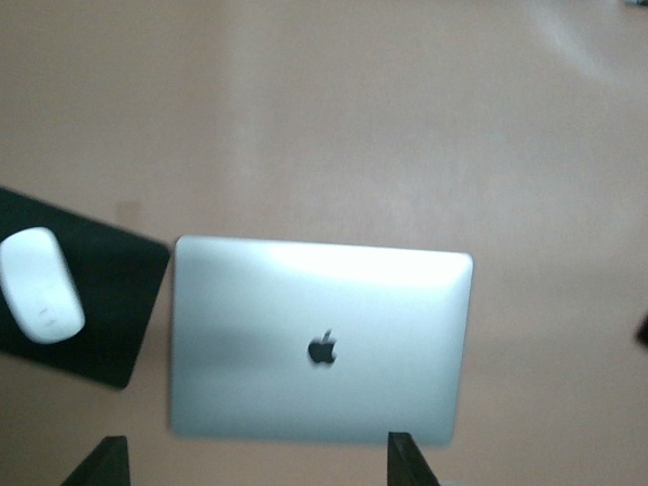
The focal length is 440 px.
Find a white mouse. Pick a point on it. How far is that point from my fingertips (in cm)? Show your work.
Where the fingertips would meet: pixel (260, 443), depth ≈ 16.4 cm
White mouse: pixel (39, 284), depth ≈ 41.8 cm
Forward = object depth - fingertip depth = 41.8 - 16.4 = 25.4 cm
Right of the fingertips ≈ -22.8 cm
Down from the fingertips ≈ -5.5 cm
Total distance = √(forward² + right² + down²) = √(25.4² + (-22.8)² + (-5.5)²) = 34.6 cm
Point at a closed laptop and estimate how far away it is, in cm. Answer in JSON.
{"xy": [319, 337], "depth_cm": 45.7}
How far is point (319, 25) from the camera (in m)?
0.425
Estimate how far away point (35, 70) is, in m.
0.415
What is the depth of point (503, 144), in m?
0.449
